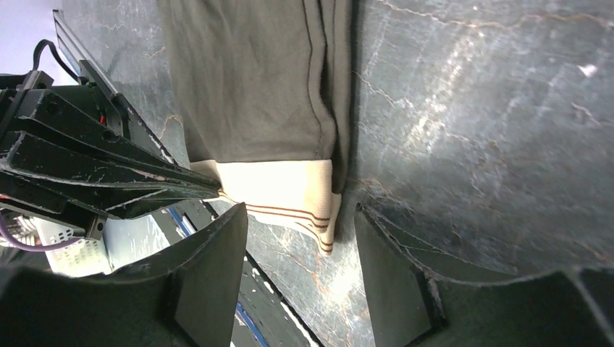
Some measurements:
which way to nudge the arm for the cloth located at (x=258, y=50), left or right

Left, I think.

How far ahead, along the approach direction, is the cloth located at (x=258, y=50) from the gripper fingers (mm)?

Around 78 mm to go.

